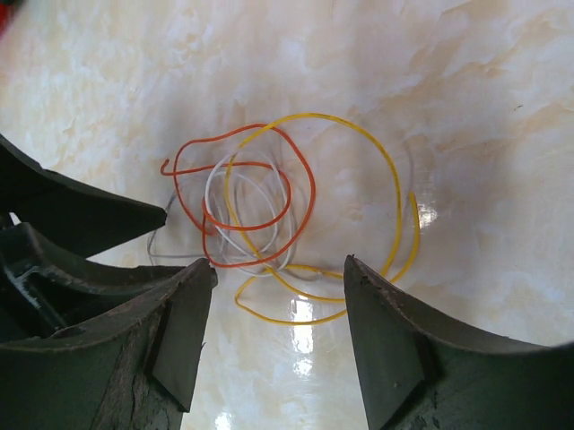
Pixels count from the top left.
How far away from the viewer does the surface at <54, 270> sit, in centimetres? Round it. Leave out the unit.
12

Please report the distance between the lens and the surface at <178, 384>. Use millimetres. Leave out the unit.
100

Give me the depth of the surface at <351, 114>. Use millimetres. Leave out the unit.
180

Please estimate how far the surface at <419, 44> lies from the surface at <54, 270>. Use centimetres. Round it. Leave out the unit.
18

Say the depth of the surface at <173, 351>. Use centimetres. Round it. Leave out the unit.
9

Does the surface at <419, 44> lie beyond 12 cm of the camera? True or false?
True

